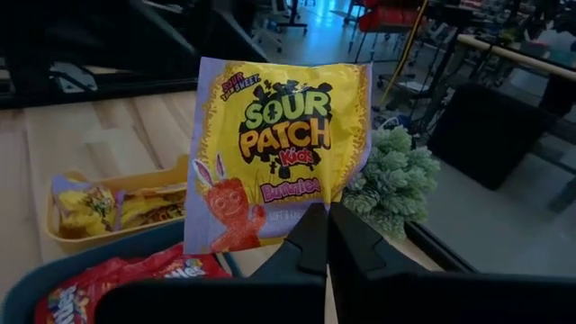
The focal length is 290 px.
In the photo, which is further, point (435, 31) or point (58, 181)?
point (435, 31)

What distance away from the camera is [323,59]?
150.07 inches

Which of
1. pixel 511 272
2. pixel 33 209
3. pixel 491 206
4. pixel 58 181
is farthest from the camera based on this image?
pixel 491 206

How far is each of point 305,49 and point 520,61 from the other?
2522 mm

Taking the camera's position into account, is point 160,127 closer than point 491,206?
Yes

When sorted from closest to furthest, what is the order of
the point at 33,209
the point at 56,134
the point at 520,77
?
the point at 33,209 < the point at 56,134 < the point at 520,77

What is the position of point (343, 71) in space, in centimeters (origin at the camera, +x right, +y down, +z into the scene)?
(2.1, -3.6, 11.4)

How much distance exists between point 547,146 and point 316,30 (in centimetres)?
380.0

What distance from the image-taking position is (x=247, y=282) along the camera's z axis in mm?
36

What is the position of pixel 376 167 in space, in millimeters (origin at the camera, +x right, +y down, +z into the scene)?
(91, 4, 310)

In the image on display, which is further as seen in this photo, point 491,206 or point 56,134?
point 491,206

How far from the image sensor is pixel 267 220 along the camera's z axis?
0.11 m

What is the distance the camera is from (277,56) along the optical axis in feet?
11.68

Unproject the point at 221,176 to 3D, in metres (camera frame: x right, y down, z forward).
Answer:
(-0.027, 0.005, 0.115)

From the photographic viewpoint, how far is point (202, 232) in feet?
0.36

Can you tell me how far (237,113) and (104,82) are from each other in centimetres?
55.9

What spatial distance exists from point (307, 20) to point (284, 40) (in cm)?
120.1

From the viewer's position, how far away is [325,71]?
11.4cm

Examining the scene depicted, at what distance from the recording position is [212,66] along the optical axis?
118 millimetres

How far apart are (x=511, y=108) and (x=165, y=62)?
7.515 ft

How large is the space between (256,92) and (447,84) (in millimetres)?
2872

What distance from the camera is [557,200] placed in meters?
2.13

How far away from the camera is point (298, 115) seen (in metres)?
0.11
